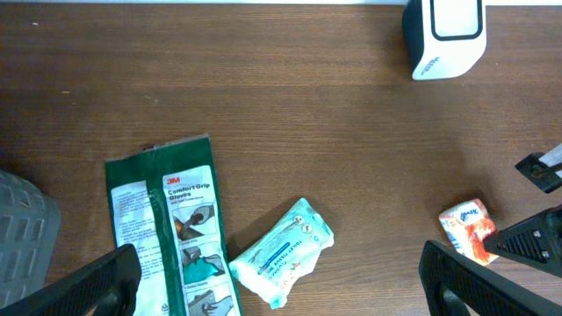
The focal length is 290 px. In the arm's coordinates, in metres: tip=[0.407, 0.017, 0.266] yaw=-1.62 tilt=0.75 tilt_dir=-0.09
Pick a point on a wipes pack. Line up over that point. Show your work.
Wipes pack: pixel (279, 259)
Spot straight below the gripper: (271, 247)
Offset right in the image ~ 0.010 m
Offset up in the image ~ -0.012 m
Image right, in the arm's axes = (cos(yaw), sin(yaw)) = (cos(-1.62), sin(-1.62)) = (-0.049, -0.999)
Image up, in the arm's axes = (-sin(yaw), cos(yaw)) = (0.999, -0.049)
Move = offset right * image right + offset up * image up = 0.010 * (-0.049, -0.999) + (-0.012) * (0.999, -0.049) = (-0.012, -0.009) m
New position = tip + move = (0.407, 0.017) + (-0.012, -0.009) = (0.395, 0.008) m
Distance to move = sqrt((-0.012)**2 + (-0.009)**2) = 0.015 m
Lined up before moving (within 0.02 m)? 0.015 < 0.02, so yes
